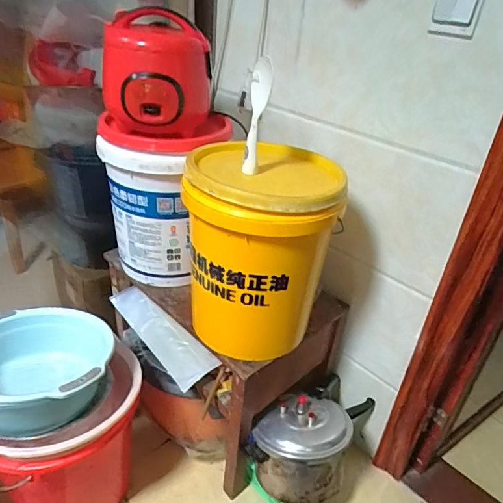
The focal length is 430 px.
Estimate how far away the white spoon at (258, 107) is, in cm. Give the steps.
Edges: (264, 56), (249, 175)
Actual span across the view: about 21.2 cm
Span in pixels = sqrt((264 - 249)^2 + (175 - 56)^2) = 120 px
Distance = focal length * actual span / span in pixels = 430 * 21.2 / 120 = 76.0 cm
